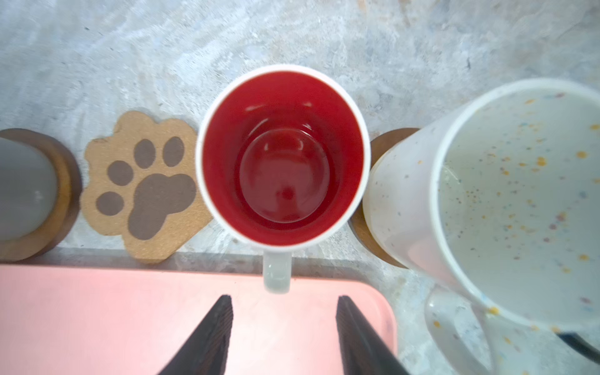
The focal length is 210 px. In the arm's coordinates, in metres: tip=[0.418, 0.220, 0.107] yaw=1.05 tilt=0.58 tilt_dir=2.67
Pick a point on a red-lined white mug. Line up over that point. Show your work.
Red-lined white mug: at (282, 155)
Going straight down, the gripper lands at: (282, 290)
Error right in the picture ≈ -0.001 m
Error up in the picture ≈ 0.085 m
Picture right, in the arm's axes = (cos(yaw), sin(yaw)) = (cos(1.05), sin(1.05)) = (0.498, 0.867)
Picture up, in the arm's axes = (-sin(yaw), cos(yaw)) = (-0.867, 0.498)
Move = error right × picture right + error up × picture up = -0.001 × (0.498, 0.867) + 0.085 × (-0.867, 0.498) = (-0.074, 0.041) m
Goal = tip + move = (0.418, 0.220) + (-0.074, 0.041) = (0.344, 0.261) m
Length of the move = √((-0.074)² + 0.041²) = 0.085 m
Lined up before the move (within 0.02 m)? 0.085 ≥ 0.02, so no
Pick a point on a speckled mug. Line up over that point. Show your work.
Speckled mug: at (506, 201)
Going straight down, the gripper lands at: (282, 290)
Error right in the picture ≈ 0.142 m
Error up in the picture ≈ 0.046 m
Picture right, in the arm's axes = (cos(yaw), sin(yaw)) = (cos(1.05), sin(1.05)) = (0.498, 0.867)
Picture up, in the arm's axes = (-sin(yaw), cos(yaw)) = (-0.867, 0.498)
Move = error right × picture right + error up × picture up = 0.142 × (0.498, 0.867) + 0.046 × (-0.867, 0.498) = (0.031, 0.146) m
Goal = tip + move = (0.418, 0.220) + (0.031, 0.146) = (0.449, 0.366) m
Length of the move = √(0.031² + 0.146²) = 0.149 m
Lined up before the move (within 0.02 m)? 0.149 ≥ 0.02, so no
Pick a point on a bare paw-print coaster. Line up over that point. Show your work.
Bare paw-print coaster: at (143, 185)
Going straight down, the gripper lands at: (282, 290)
Error right in the picture ≈ -0.123 m
Error up in the picture ≈ 0.064 m
Picture right, in the arm's axes = (cos(yaw), sin(yaw)) = (cos(1.05), sin(1.05)) = (0.498, 0.867)
Picture up, in the arm's axes = (-sin(yaw), cos(yaw)) = (-0.867, 0.498)
Move = error right × picture right + error up × picture up = -0.123 × (0.498, 0.867) + 0.064 × (-0.867, 0.498) = (-0.117, -0.075) m
Goal = tip + move = (0.418, 0.220) + (-0.117, -0.075) = (0.301, 0.145) m
Length of the move = √((-0.117)² + (-0.075)²) = 0.139 m
Lined up before the move (within 0.02 m)? 0.139 ≥ 0.02, so no
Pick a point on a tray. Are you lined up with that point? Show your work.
Tray: at (97, 318)
Going straight down, the gripper lands at: (282, 290)
Error right in the picture ≈ -0.162 m
Error up in the picture ≈ -0.043 m
Picture right, in the arm's axes = (cos(yaw), sin(yaw)) = (cos(1.05), sin(1.05)) = (0.498, 0.867)
Picture up, in the arm's axes = (-sin(yaw), cos(yaw)) = (-0.867, 0.498)
Move = error right × picture right + error up × picture up = -0.162 × (0.498, 0.867) + (-0.043) × (-0.867, 0.498) = (-0.043, -0.162) m
Goal = tip + move = (0.418, 0.220) + (-0.043, -0.162) = (0.375, 0.058) m
Length of the move = √((-0.043)² + (-0.162)²) = 0.168 m
Lined up (within 0.02 m)? 0.168 ≥ 0.02, so no
